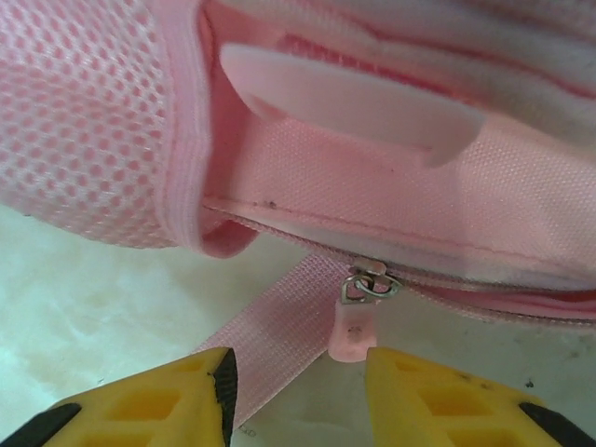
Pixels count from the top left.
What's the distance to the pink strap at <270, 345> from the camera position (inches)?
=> 4.5
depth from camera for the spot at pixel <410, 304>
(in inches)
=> 4.4
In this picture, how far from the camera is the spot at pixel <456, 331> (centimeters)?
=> 11.0
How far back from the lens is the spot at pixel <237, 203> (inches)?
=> 3.3
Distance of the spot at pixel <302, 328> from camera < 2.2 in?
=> No
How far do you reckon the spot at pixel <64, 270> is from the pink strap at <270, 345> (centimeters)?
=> 7.9
